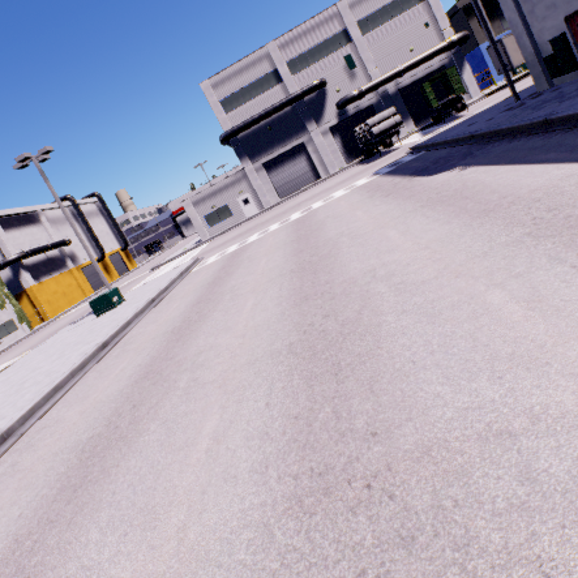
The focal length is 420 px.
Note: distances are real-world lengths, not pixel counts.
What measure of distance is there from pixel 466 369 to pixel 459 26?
62.3m

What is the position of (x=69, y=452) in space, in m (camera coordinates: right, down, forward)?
(-3.63, 2.64, 6.98)

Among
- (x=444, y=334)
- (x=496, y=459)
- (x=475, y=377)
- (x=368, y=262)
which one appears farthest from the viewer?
(x=368, y=262)

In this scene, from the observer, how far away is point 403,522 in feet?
9.69

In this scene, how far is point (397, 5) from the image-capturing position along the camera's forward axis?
3980 centimetres

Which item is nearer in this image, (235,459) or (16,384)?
(235,459)

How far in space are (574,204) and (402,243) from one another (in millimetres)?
3022

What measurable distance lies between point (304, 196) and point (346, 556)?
112 feet

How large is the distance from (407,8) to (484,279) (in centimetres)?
4543

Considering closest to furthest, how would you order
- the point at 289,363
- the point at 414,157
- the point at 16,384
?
the point at 289,363 → the point at 16,384 → the point at 414,157

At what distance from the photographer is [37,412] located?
10260 mm

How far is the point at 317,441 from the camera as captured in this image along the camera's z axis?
13.6ft

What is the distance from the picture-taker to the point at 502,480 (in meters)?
2.89

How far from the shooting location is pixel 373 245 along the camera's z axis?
9546mm

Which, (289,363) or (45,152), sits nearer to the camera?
(289,363)

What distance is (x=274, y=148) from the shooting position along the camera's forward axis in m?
43.6

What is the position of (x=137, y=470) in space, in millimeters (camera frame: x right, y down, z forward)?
(-1880, 2193, 5303)

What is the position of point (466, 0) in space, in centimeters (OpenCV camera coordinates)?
(2106, -3443, 4761)

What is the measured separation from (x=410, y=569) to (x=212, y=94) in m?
46.0

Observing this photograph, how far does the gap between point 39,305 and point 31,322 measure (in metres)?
3.07

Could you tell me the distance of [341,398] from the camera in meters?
4.59

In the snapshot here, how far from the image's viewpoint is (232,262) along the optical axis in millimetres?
18642

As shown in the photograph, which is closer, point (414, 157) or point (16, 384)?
point (16, 384)
